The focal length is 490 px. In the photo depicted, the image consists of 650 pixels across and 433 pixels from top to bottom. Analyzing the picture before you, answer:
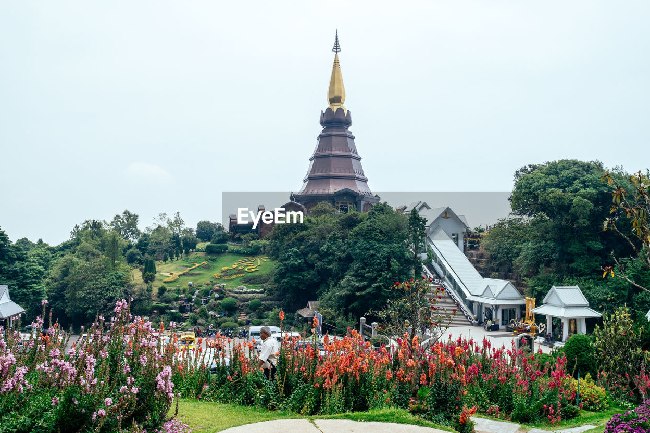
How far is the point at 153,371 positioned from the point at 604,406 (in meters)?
8.34

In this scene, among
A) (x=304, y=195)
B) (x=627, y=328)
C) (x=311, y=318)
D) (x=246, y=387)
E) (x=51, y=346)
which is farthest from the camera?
(x=304, y=195)

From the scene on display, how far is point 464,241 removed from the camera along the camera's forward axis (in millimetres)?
40515

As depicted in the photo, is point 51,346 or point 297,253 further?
point 297,253

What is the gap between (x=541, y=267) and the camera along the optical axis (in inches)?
1028

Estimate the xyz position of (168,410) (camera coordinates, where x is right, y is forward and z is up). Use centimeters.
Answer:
(-189, 594, -234)

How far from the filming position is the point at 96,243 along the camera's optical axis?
42.5 metres

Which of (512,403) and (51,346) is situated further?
(512,403)

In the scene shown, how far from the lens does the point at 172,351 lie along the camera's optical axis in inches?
255

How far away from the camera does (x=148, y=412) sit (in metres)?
5.49

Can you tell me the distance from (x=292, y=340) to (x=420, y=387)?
6.89ft

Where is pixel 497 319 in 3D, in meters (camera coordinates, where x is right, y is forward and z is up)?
(8.79, 25.22, -5.28)

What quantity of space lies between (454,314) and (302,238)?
71.0 feet

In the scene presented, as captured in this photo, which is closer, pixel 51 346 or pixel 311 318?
pixel 51 346

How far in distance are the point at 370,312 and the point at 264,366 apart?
18.1m

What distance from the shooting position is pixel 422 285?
36.3ft

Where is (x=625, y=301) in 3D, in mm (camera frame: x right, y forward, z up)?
(13012, 21402, -3664)

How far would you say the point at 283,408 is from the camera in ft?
22.8

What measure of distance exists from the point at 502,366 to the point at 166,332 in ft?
75.9

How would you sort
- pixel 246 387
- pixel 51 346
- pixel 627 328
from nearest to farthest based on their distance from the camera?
pixel 51 346 → pixel 246 387 → pixel 627 328

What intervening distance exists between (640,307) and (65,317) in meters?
32.6

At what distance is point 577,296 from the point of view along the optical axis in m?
21.7

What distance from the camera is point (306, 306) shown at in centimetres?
3164
